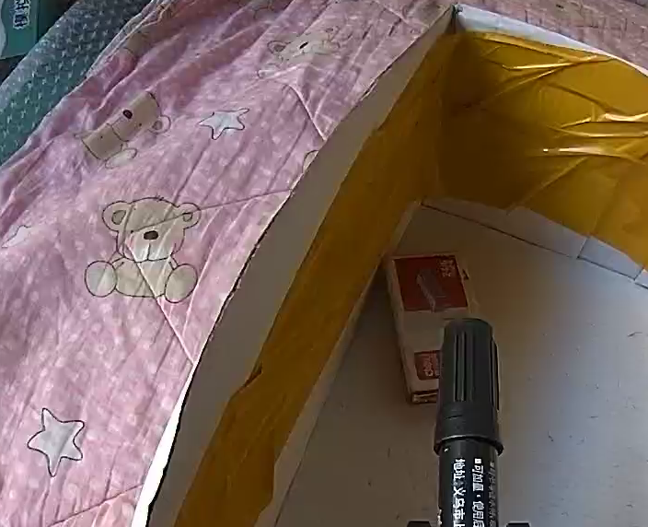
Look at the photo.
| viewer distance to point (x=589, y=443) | 0.215 metres |
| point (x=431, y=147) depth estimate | 0.262 metres |
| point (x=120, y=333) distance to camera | 0.254 metres |
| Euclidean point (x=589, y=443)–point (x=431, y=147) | 0.155 metres |
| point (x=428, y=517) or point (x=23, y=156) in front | point (x=428, y=517) |
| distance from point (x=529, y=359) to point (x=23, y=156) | 0.341 metres |
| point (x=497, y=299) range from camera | 0.261 metres |
